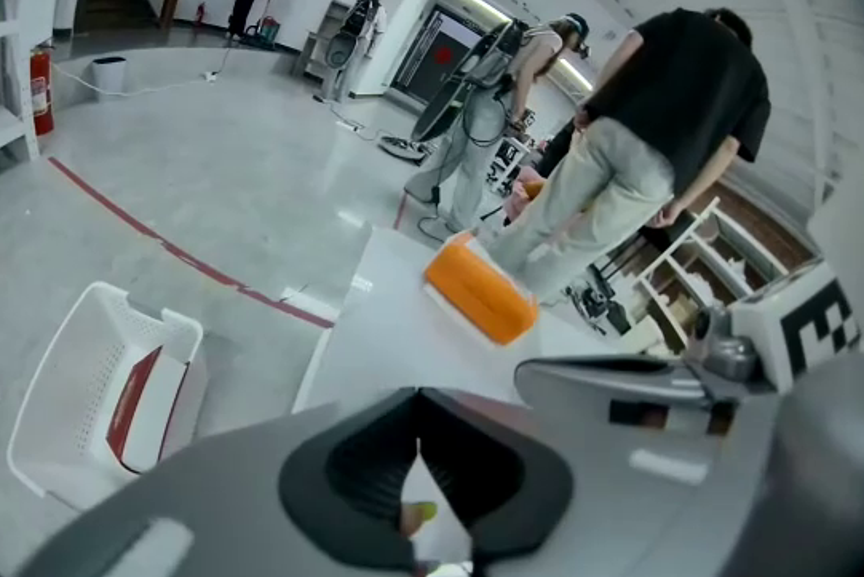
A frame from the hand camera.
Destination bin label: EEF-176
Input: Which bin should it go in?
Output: Bin EEF-176
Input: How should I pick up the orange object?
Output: Grip it gently across its narrow sides and lift it straight up.
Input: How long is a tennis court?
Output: About 23.8 metres
Input: To grasp the orange box @ <483, 290>, what opening width is needed? No need to be exact. Tell me briefly.
Output: Approximately 81 mm.
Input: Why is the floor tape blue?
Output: It's red, not blue.
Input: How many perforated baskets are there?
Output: One
